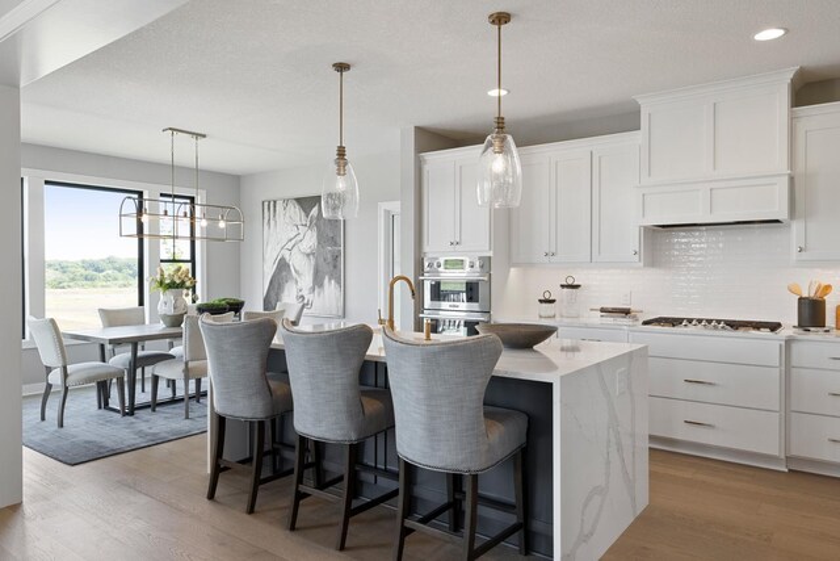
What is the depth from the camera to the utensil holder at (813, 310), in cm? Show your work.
Edge pixels: (811, 297), (811, 328)
True size across the view ≈ 20.9 cm
Size in the image = 328 − 297 = 31 px
Focal length ≈ 580 px
Depth = focal length × true size ÷ size in the image = 580 × 20.9 ÷ 31 = 391.0 cm
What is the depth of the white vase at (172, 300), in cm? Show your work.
Edge pixels: (158, 303), (187, 303)
True size across the view ≈ 28.1 cm
Size in the image = 187 − 158 = 29 px
Depth = focal length × true size ÷ size in the image = 580 × 28.1 ÷ 29 = 562.0 cm
